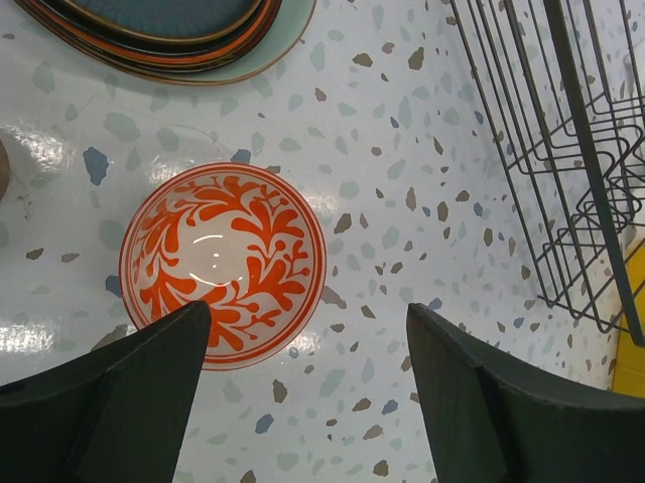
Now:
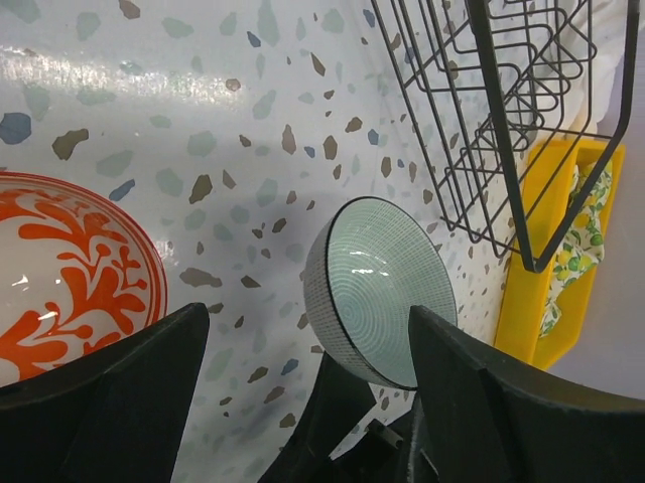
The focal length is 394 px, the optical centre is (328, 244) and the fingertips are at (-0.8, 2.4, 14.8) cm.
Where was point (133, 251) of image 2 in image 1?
[306, 243]
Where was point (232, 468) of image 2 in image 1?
out of view
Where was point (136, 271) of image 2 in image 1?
[303, 261]
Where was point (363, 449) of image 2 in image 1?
out of view
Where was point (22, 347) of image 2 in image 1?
[213, 309]
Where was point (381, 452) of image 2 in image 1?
out of view
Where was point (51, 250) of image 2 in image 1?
[245, 241]
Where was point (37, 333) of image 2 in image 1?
[223, 301]
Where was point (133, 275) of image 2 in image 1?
[299, 265]
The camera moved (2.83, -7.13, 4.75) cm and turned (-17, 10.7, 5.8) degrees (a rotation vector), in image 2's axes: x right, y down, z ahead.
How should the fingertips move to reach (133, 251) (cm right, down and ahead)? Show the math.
In image 1: (306, 243)
Lens distortion: small
With the camera's turn undone = (306, 243) rotated by (17, -10.7, -5.8) degrees = (221, 127)
Shift in y = 127 - 251 = -124 px
Pixels from centre = 127 - 244 = -117 px
Depth = (focal length * move down - pixels from centre * move ahead) / shift = (394 * (-7.13) - (-117) * 4.75) / (-124) = (-2809.22 - (-555.75)) / (-124) = -2253.47 / (-124) = 18.2 cm
Right of the camera = (x - centre x) * depth / focal length = (133 - 328) * 18.2 / 394 = -9.0 cm
Down from the camera = (y - centre y) * depth / focal length = (251 - 244) * 18.2 / 394 = 0.3 cm
From the fingertips = (right, down, depth) - fingertips = (-9.0, 0.3, 18.2) - (-0.8, 2.4, 14.8) = (-8.2, -2.1, 3.4) cm
Between the fingers? no
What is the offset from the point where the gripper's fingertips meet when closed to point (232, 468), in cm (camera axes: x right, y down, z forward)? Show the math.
In image 1: out of view, so can't triangulate
Depth ~ 32.2 cm
Right of the camera ~ -8.0 cm
Down from the camera ~ 18.5 cm
From the fingertips = (right, down, depth) - fingertips = (-8.0, 18.5, 32.2) - (-0.8, 2.4, 14.8) = (-7.2, 16.1, 17.4) cm
Between the fingers? no
